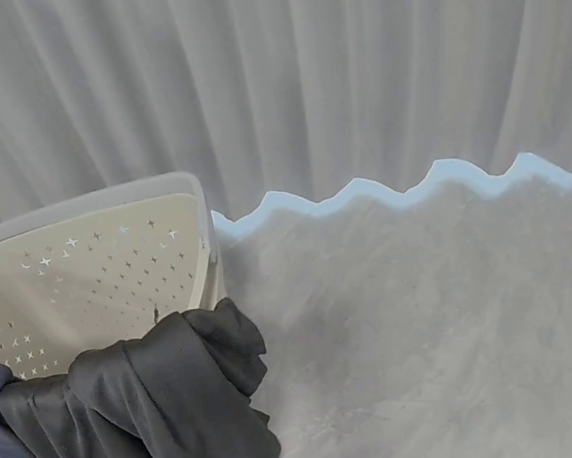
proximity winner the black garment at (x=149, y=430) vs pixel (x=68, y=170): black garment at (x=149, y=430)
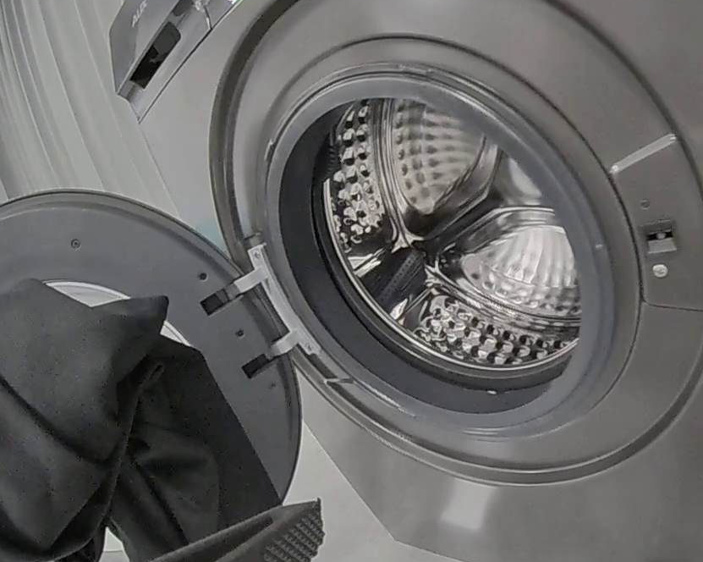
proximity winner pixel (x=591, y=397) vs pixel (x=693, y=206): pixel (x=693, y=206)
